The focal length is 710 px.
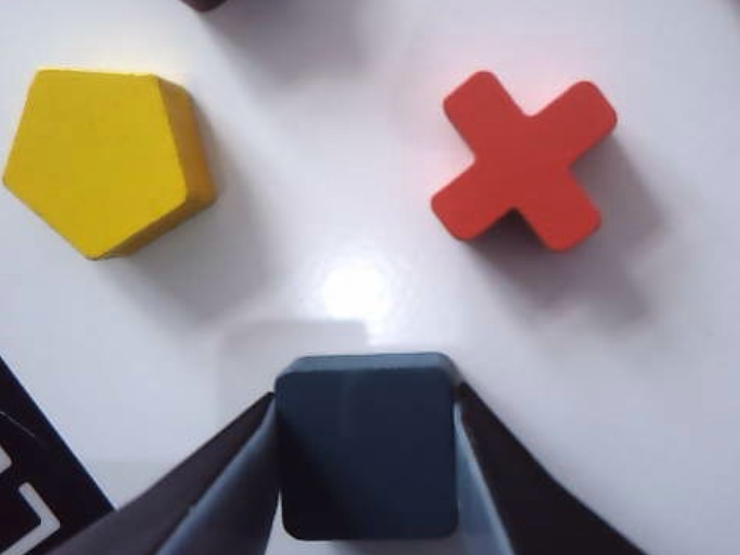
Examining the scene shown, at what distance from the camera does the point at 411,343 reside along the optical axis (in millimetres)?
139

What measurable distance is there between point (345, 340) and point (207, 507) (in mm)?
62

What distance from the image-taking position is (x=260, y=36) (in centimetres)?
13.7

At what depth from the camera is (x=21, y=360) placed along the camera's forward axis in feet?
0.501

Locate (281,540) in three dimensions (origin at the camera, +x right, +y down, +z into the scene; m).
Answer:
(-0.018, 0.054, 0.148)

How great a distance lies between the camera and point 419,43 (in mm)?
132

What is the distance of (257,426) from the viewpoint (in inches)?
4.26

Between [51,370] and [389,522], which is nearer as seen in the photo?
[389,522]

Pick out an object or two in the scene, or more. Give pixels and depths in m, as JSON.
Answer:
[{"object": "cube", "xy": [367, 444], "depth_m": 0.117}, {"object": "white table", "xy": [717, 428], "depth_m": 0.132}, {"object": "red plus", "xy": [525, 165], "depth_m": 0.120}]

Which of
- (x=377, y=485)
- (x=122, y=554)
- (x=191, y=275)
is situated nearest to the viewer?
(x=122, y=554)

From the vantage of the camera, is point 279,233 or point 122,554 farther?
point 279,233

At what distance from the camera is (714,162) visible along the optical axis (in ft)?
0.414

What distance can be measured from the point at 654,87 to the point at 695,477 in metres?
0.073

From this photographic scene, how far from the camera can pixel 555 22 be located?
0.419 feet

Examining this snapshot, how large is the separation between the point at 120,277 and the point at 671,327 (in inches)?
4.23

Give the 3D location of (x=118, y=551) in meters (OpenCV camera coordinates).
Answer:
(-0.024, 0.026, 0.070)

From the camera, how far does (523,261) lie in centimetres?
13.4
